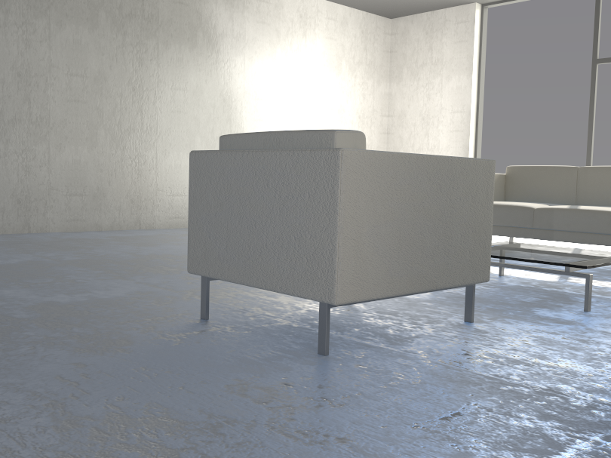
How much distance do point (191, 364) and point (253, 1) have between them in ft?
18.5

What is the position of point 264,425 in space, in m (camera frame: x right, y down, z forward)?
(-0.08, 0.40, 1.37)

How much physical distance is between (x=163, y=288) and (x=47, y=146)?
9.87 ft

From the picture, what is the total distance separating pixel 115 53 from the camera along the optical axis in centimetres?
577

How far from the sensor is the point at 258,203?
2.09 metres

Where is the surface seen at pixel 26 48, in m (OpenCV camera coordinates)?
(-2.20, -1.42, 5.25)

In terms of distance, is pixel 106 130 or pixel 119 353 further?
pixel 106 130

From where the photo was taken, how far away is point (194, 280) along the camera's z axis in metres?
3.23

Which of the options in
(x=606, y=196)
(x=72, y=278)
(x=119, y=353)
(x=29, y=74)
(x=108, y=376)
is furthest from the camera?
(x=29, y=74)

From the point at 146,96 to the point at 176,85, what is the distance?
333 millimetres

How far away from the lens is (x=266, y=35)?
6.91 meters

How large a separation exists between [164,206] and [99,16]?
68.8 inches

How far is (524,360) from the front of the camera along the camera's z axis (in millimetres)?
1948

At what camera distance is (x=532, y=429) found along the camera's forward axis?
1.40 meters

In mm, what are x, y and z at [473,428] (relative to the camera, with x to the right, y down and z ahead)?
(348, 413, 1396)

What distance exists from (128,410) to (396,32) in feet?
24.5

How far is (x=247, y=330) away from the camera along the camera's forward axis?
221 centimetres

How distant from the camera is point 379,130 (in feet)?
27.1

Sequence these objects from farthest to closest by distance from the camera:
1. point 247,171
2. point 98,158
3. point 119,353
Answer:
point 98,158, point 247,171, point 119,353

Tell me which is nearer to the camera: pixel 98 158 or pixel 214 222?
pixel 214 222

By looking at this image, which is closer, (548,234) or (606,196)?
(548,234)

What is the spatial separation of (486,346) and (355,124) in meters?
6.06

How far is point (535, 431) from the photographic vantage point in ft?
4.55
